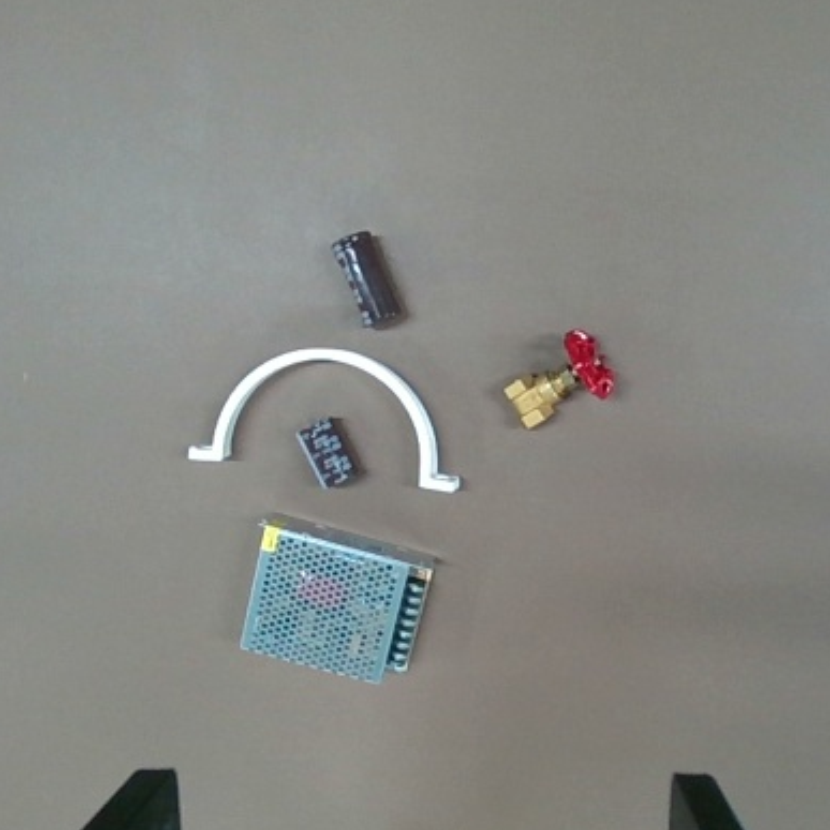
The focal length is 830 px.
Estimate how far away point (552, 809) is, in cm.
68.0
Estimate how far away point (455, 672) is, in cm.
66.0
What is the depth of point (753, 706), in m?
0.655
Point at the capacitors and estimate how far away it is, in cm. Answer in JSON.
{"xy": [329, 451], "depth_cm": 60.2}
